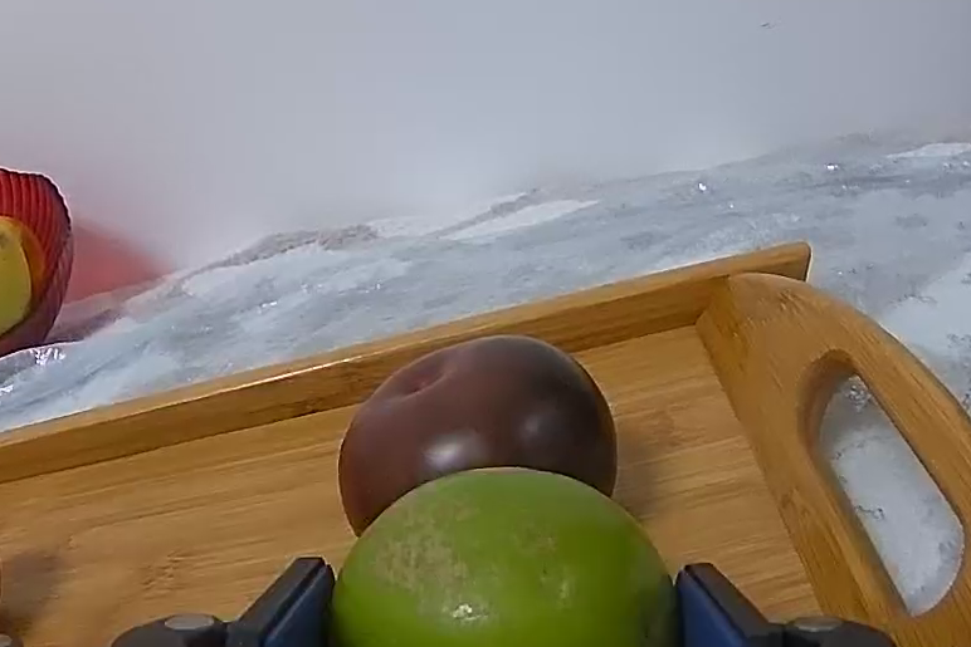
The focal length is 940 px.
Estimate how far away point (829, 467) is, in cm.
21.7
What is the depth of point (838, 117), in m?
0.602
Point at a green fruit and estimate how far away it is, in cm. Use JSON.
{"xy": [503, 637], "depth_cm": 11.4}
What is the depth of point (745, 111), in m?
0.605
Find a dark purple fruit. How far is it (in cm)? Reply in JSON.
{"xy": [477, 418], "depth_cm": 19.9}
